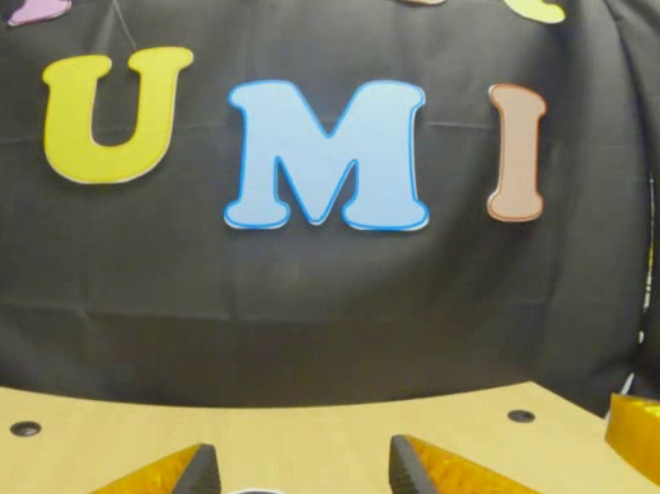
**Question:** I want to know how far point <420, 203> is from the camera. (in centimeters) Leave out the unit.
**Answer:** 68.5

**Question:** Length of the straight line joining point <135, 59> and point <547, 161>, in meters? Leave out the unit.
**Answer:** 0.804

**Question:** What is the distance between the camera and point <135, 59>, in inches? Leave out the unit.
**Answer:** 23.6

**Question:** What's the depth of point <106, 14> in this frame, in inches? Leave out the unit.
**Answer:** 23.2

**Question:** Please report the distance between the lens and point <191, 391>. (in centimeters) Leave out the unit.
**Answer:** 68.7

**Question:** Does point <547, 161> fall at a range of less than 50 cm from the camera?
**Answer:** No.

